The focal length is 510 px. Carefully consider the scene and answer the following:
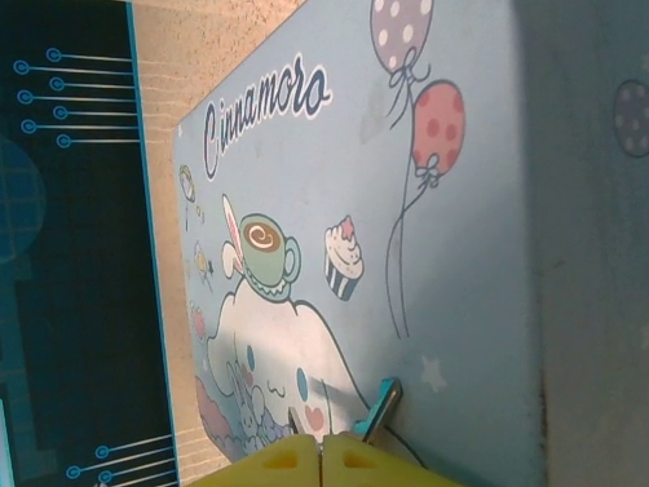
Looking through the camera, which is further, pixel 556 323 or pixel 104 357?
pixel 104 357

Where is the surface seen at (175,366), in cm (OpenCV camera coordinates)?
(-18.3, 15.1, 60.9)

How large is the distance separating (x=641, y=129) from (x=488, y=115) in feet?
0.097

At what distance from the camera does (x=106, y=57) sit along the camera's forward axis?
2.280ft

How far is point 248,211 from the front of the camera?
0.465ft

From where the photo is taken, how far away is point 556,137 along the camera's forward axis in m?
0.071

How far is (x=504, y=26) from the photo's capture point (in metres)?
0.068

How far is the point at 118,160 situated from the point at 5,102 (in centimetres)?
14.7

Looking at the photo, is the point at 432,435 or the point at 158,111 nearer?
the point at 432,435

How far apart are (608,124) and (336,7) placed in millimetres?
53

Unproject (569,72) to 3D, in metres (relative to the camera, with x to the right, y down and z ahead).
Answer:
(0.034, -0.024, 0.072)

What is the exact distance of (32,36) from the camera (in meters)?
0.650

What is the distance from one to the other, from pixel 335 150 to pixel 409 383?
4.8 centimetres

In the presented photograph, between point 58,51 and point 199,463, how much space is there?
551 millimetres

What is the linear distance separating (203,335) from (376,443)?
0.110m

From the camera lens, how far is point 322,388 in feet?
0.379

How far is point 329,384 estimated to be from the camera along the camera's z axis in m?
0.113

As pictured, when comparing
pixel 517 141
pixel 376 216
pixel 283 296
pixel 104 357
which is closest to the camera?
pixel 517 141

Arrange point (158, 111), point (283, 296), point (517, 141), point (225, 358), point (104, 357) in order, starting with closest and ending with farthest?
point (517, 141) < point (283, 296) < point (225, 358) < point (158, 111) < point (104, 357)

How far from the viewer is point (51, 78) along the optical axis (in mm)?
660

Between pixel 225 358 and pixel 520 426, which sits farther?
pixel 225 358

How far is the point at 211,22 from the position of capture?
383 millimetres

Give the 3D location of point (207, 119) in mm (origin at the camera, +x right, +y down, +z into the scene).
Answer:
(-38, -40, 165)
